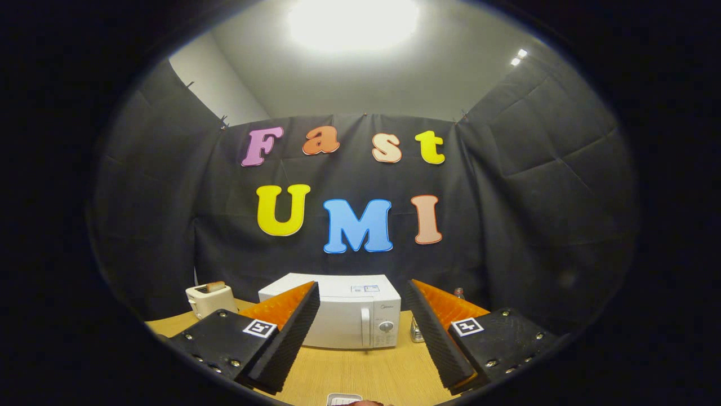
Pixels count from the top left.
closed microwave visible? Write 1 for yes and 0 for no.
1

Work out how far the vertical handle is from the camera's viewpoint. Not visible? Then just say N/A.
The depth is 399 mm.

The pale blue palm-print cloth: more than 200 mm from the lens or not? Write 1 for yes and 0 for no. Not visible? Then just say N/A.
N/A

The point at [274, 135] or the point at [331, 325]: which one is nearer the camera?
The closer one is the point at [331, 325].

